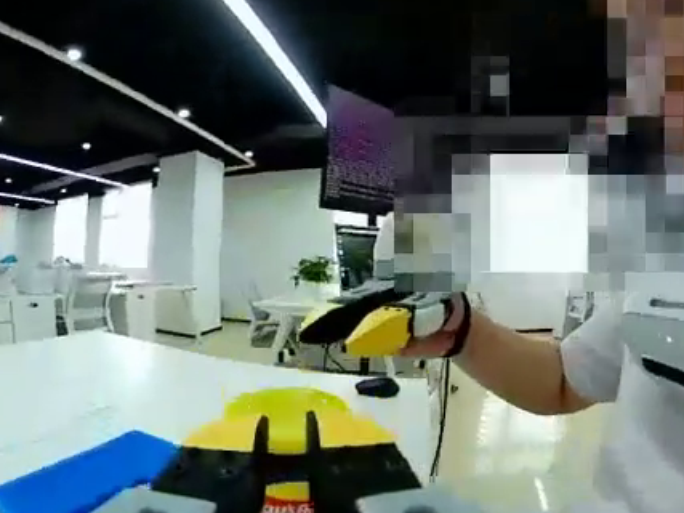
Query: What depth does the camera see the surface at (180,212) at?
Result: I'd say 408.3 centimeters.
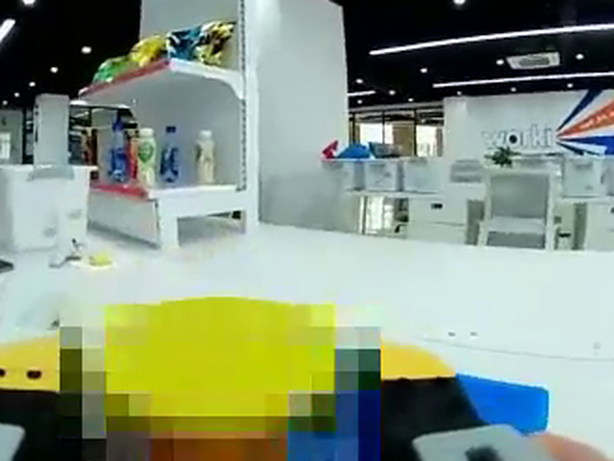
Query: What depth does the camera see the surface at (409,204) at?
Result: I'd say 248.0 centimeters.
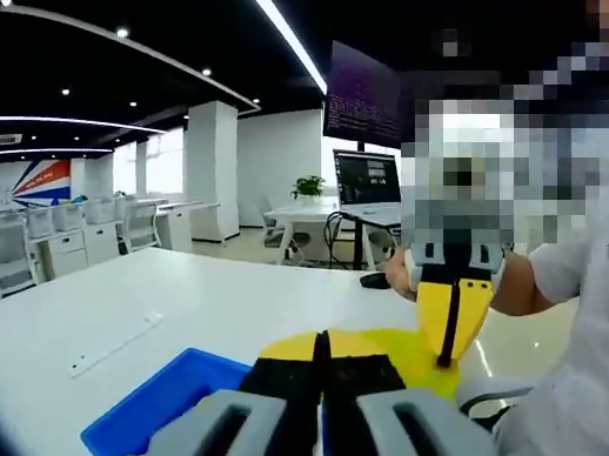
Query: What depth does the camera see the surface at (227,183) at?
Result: I'd say 422.5 centimeters.
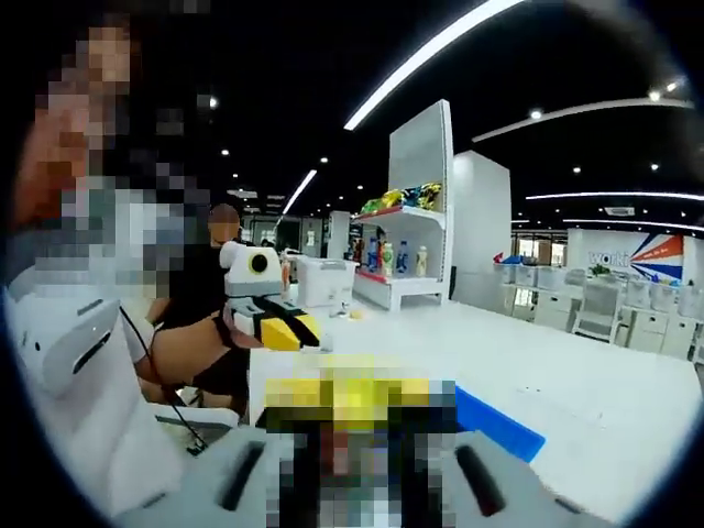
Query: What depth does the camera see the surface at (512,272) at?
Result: I'd say 227.3 centimeters.
